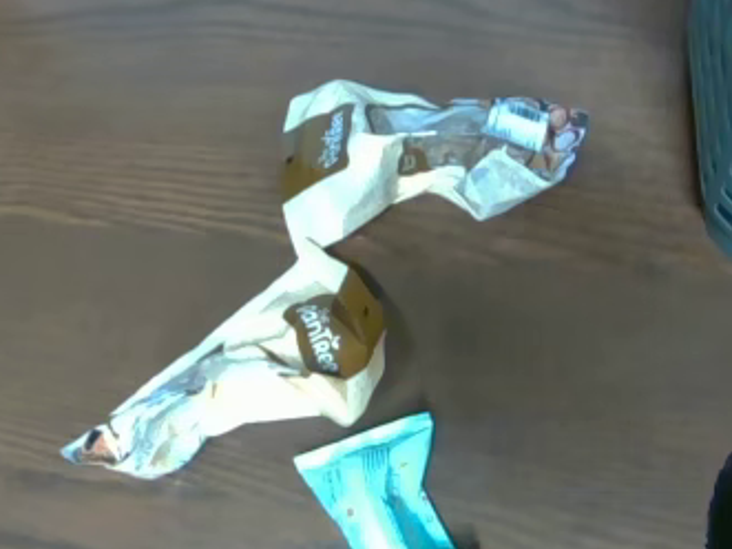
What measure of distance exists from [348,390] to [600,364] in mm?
160

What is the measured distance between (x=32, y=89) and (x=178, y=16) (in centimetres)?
15.0

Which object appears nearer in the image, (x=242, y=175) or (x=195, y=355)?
(x=195, y=355)

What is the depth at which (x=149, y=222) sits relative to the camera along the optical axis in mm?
547

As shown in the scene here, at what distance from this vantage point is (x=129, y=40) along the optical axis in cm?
63.1

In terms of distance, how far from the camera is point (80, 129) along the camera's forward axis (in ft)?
1.952

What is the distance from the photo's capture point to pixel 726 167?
418mm

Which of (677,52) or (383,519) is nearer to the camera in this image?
(383,519)

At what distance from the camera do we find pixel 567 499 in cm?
43.7

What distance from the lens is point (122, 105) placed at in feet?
1.970

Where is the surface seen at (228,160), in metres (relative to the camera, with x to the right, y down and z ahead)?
(-0.110, -0.091, 0.563)

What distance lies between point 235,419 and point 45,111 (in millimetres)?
349

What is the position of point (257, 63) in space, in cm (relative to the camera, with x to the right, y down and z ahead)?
(-9.3, -18.1, 60.3)

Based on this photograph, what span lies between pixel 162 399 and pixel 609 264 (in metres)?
0.300

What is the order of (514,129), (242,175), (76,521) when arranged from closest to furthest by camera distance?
(76,521)
(514,129)
(242,175)

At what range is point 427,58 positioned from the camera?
58.2 cm

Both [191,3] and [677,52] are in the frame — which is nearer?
[677,52]

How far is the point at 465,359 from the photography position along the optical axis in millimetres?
476

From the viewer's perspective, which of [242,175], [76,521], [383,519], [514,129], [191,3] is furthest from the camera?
[191,3]

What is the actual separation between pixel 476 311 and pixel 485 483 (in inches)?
4.35

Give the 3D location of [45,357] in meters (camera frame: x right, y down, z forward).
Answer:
(-0.237, 0.062, 0.508)

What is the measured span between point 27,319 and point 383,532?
31.4cm

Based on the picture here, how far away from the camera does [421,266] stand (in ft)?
1.661
